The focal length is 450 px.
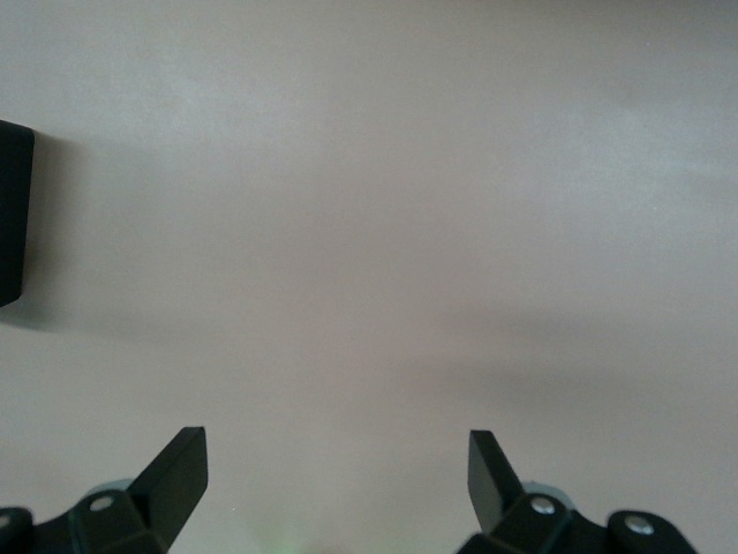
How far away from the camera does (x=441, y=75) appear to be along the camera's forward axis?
52.3 centimetres

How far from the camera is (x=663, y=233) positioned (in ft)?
1.830

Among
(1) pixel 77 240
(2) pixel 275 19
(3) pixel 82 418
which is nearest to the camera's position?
(2) pixel 275 19

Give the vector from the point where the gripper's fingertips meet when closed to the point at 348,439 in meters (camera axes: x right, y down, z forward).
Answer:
(-0.021, 0.160, 0.447)

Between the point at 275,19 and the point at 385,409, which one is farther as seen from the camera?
the point at 385,409

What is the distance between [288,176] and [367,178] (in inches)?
3.77

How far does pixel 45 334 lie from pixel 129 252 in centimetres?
16.4

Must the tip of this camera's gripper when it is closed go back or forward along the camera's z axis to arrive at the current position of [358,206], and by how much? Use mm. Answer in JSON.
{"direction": "forward", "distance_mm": 388}

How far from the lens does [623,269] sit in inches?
22.28

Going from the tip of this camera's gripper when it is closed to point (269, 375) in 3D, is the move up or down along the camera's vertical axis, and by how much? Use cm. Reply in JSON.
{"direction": "down", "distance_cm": 6.9}

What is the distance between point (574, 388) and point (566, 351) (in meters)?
0.054

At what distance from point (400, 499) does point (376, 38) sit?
1.975 feet

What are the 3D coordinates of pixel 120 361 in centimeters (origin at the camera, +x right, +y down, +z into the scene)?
(-33.5, 11.1, 59.0)

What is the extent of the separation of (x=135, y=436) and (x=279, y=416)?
20.4 centimetres

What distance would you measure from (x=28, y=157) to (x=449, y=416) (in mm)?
611

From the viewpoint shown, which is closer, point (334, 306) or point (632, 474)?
point (334, 306)

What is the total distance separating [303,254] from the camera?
0.563 m

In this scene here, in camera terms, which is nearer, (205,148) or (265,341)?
(205,148)

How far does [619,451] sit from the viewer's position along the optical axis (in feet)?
2.008

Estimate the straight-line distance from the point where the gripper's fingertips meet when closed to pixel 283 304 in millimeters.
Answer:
425

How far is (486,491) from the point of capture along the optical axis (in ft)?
0.422

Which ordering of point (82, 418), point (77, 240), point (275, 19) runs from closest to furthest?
point (275, 19) → point (77, 240) → point (82, 418)

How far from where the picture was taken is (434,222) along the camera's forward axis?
555 mm

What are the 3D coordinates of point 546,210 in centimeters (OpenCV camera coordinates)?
(21.6, -8.5, 55.2)

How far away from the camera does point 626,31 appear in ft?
1.687

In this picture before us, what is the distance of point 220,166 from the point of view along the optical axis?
54.3cm

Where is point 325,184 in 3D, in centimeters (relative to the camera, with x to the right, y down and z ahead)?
(-5.7, -11.6, 54.7)
